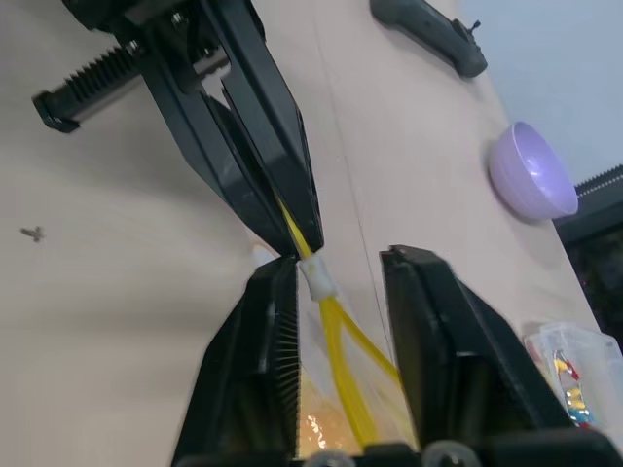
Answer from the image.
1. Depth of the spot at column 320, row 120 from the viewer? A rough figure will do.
roughly 33 cm
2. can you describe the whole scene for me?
two black robot grippers meet over a pale tabletop, with a yellow cord or strap that has a small white sleeve on it between them. something clear and shiny with an orange tint sits below the cord. off to the right there's a purple bowl, a dark handheld tool and a clear container with colorful bits in it.
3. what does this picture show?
it shows a pair of black robot grippers working with a yellow cord over a light-colored table, with a few objects around the edge.
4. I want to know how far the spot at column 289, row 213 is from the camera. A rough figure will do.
roughly 10 cm
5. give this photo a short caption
a black gripper pinches a yellow cord above a pale table while another gripper reaches in.
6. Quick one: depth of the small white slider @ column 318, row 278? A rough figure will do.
roughly 10 cm
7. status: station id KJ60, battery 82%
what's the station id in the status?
the station id is KJ60.
